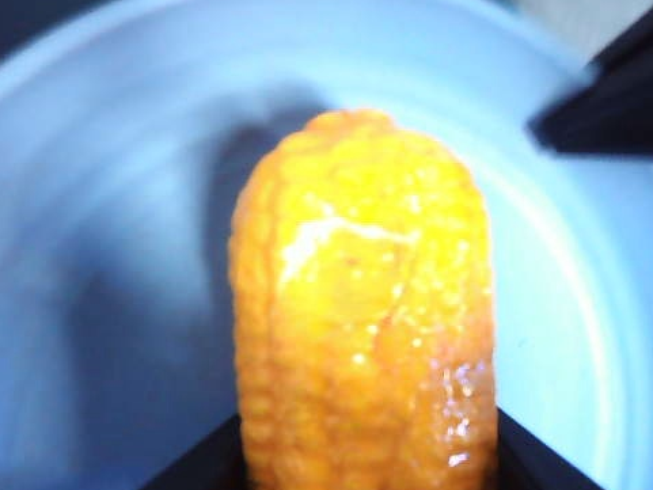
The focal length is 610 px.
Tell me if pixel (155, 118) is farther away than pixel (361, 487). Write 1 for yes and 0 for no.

1

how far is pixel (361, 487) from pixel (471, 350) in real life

As the crow flies, pixel (471, 350) to pixel (361, 487) is 2.9 centimeters.

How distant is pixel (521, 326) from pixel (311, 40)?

Measured point to point, pixel (311, 40) and pixel (521, 326) are 9.6 centimeters apart.

